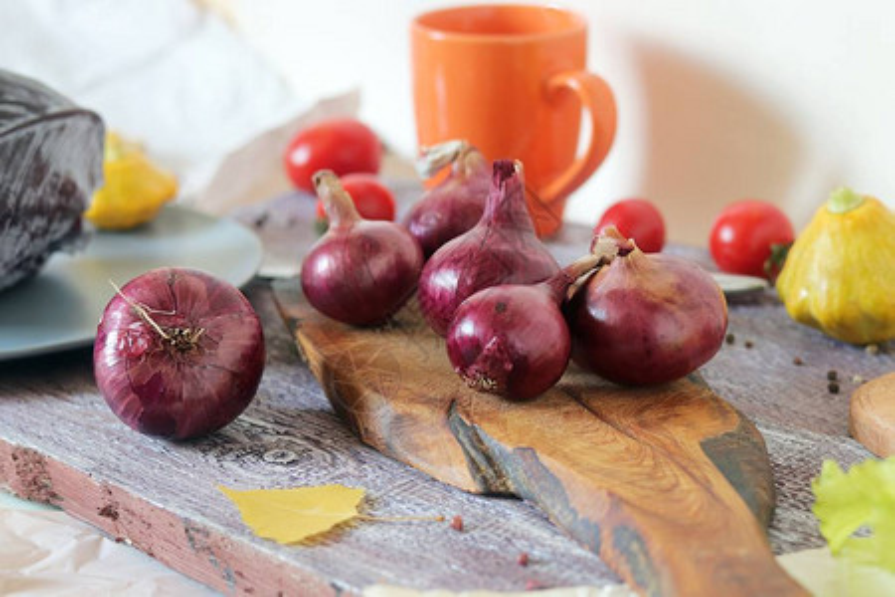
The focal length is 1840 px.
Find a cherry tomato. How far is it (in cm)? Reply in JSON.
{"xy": [333, 152], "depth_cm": 105.8}
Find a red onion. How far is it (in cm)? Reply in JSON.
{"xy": [486, 251], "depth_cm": 76.8}
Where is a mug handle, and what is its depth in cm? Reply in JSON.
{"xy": [599, 130], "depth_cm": 95.5}
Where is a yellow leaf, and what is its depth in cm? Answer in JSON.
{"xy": [295, 510], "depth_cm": 71.2}
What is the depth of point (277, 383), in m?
0.813
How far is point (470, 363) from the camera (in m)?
0.736
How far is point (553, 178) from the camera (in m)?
1.000
